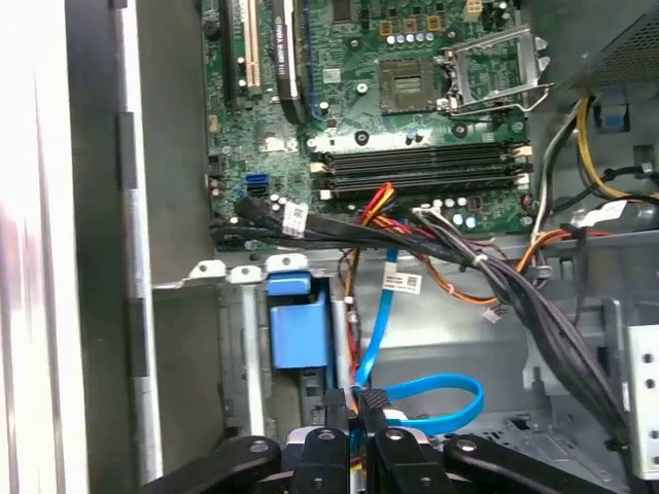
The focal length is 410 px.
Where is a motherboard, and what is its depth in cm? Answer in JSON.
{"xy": [337, 98], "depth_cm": 31.8}
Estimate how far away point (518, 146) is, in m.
0.293
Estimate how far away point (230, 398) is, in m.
0.327
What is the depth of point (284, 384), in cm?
17.8
